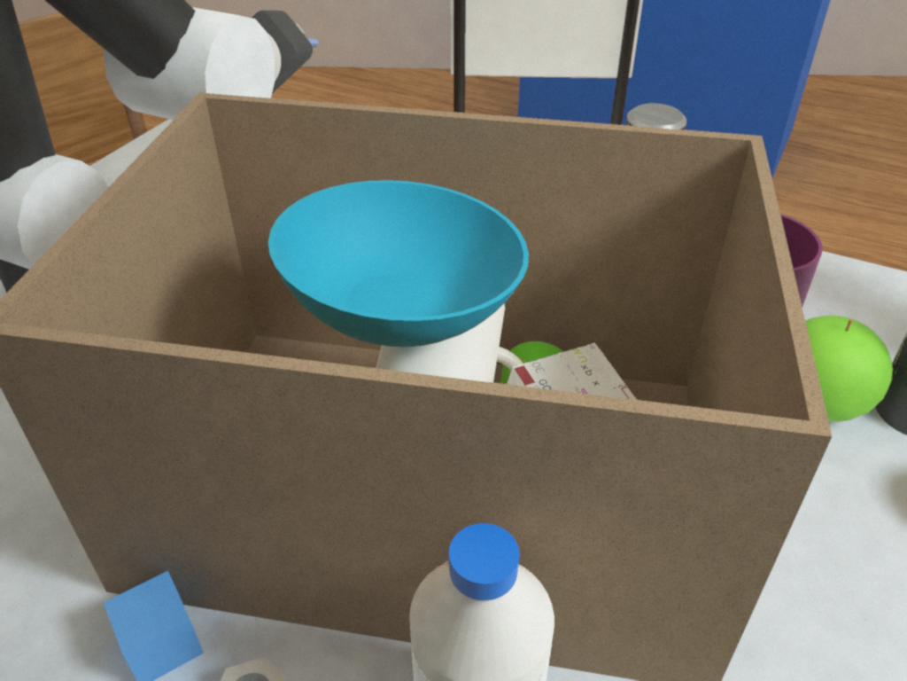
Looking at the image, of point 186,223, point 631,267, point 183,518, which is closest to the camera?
point 183,518

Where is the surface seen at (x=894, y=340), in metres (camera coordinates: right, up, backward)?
(0.381, 0.000, -0.701)

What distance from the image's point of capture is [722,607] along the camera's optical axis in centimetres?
41.3

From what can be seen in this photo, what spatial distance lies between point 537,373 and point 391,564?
0.16 m

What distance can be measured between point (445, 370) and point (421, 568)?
0.387 feet

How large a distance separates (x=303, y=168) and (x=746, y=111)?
2291 millimetres

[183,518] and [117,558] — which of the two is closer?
[183,518]

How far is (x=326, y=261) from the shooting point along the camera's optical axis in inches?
20.13

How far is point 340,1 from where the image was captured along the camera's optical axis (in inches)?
129.51

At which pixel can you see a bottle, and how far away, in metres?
[481, 614], 0.348 metres

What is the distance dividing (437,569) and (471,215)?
0.24 metres

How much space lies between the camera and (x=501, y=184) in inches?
22.20

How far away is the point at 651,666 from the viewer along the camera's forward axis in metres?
0.46

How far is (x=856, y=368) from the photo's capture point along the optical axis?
0.58 m

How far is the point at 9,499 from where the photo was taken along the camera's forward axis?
0.57 metres

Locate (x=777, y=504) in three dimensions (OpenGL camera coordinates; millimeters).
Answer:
(142, -72, -355)

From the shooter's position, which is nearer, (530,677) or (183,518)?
(530,677)

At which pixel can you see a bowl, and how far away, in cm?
(398, 260), 53.3 cm

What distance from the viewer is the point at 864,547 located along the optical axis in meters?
0.54
